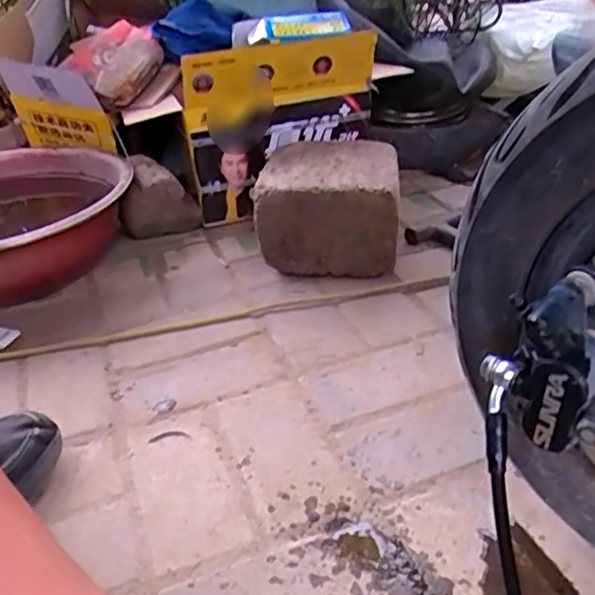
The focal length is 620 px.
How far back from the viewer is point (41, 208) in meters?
1.121

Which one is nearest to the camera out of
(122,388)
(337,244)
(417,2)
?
(122,388)

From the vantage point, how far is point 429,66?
0.974 metres

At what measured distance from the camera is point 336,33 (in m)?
0.858

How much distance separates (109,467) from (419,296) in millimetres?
422

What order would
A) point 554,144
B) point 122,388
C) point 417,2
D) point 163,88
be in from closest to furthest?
point 554,144, point 122,388, point 163,88, point 417,2

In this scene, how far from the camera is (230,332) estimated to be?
2.553 feet

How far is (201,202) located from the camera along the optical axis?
3.299 ft

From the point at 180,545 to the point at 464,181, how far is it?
728 millimetres

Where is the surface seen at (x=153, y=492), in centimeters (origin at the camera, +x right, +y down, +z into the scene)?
(-13.5, 18.3, 58.5)

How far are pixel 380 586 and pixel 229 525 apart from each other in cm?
14.0

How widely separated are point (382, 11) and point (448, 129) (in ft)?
1.092

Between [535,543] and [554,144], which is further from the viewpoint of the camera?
[535,543]

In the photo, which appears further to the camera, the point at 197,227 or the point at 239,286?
the point at 197,227

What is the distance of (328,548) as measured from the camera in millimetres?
518

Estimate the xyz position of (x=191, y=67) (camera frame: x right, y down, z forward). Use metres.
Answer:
(-0.144, -0.312, 0.844)

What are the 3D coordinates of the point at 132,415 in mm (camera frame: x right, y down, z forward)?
(-180, 128, 676)

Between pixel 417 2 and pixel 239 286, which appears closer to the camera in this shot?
pixel 239 286

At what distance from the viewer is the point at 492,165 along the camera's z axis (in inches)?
15.58

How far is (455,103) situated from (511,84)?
0.323ft

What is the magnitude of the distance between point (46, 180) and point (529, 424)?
2.941 feet

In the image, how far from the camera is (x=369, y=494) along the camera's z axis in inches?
21.97

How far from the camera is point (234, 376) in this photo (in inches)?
27.91
